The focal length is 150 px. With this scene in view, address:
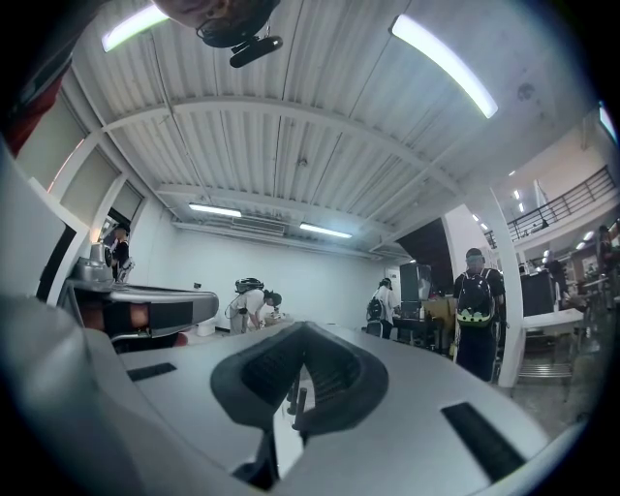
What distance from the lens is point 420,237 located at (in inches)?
111.51

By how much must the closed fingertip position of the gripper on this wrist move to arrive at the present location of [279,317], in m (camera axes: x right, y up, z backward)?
(-0.603, -1.434, -2.755)

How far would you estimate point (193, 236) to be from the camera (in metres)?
3.27

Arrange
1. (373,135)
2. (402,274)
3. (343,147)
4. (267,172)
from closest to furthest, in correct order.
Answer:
(373,135) < (343,147) < (267,172) < (402,274)

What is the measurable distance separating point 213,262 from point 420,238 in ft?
16.37

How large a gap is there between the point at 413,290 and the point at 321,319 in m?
2.27

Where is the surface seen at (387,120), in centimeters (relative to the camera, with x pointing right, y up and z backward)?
(83.5, 132.6, -112.8)

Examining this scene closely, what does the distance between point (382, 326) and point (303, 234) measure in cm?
288.3

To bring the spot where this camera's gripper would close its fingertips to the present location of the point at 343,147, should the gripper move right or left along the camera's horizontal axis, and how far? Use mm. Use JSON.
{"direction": "right", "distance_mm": 437}

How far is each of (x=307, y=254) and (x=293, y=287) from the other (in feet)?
3.17

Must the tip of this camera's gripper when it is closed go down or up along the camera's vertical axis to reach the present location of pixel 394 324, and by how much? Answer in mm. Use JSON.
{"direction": "down", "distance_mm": 1197}

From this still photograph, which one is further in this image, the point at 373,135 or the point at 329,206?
the point at 329,206

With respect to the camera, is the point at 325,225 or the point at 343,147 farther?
the point at 325,225

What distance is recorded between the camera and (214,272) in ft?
10.46

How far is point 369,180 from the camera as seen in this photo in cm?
200.6

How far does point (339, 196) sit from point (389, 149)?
3.896ft

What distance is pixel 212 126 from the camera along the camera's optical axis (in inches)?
50.48

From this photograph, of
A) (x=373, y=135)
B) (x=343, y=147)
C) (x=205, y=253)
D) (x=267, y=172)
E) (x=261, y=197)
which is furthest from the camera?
(x=205, y=253)

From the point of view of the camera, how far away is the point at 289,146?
1.61 m

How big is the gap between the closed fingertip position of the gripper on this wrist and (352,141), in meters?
1.95

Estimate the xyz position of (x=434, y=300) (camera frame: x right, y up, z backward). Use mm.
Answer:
(2020, -868, -1824)

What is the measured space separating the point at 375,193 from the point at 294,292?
2.84m

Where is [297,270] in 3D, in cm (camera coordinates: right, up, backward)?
(-27.5, -62.5, -373.6)

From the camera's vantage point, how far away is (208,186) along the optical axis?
2335 mm

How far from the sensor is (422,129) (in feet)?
3.58

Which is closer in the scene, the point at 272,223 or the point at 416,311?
the point at 416,311

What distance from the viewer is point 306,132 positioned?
1.41 metres
